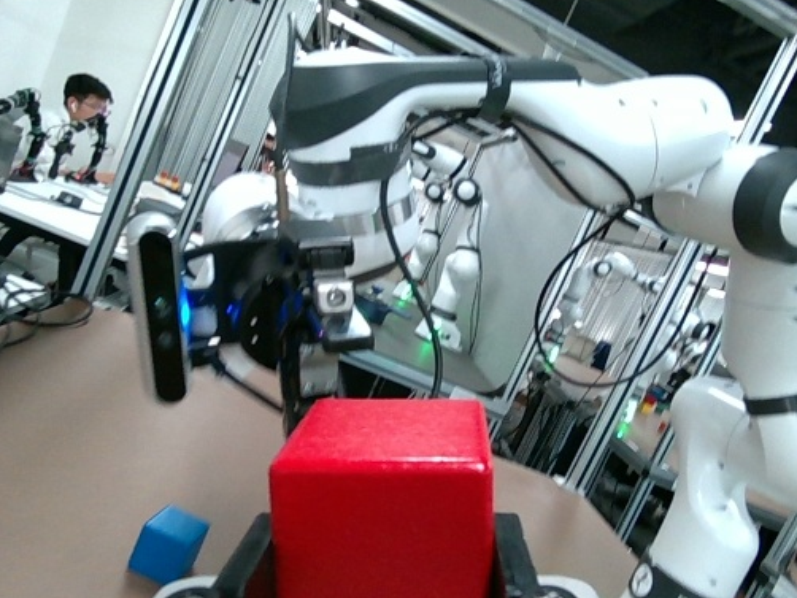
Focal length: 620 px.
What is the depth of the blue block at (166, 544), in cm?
57.8
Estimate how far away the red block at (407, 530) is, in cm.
14.2
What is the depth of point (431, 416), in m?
0.173
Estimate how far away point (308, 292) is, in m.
0.432
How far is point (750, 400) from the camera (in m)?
0.708
